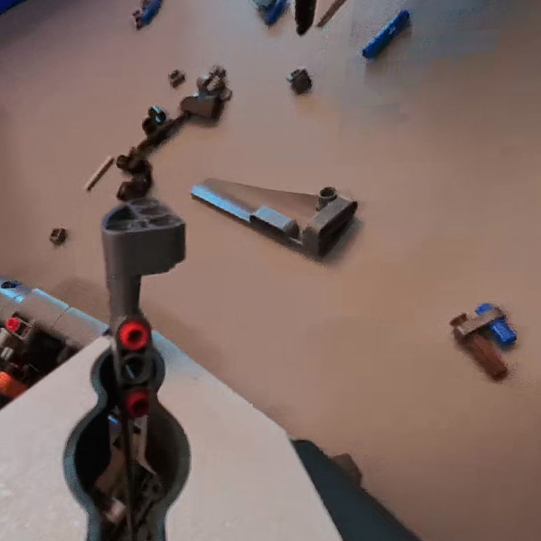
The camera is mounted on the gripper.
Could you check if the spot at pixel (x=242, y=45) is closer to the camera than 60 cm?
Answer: yep
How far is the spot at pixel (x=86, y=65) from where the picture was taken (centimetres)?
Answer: Roughly 38.9 cm.
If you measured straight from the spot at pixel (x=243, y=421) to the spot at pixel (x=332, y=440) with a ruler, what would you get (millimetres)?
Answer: I'd say 120 mm.
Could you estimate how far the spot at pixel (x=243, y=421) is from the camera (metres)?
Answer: Close to 0.098 m.
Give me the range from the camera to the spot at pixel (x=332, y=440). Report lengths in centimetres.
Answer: About 20.9 cm from the camera.
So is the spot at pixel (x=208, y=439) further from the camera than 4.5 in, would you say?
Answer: nope
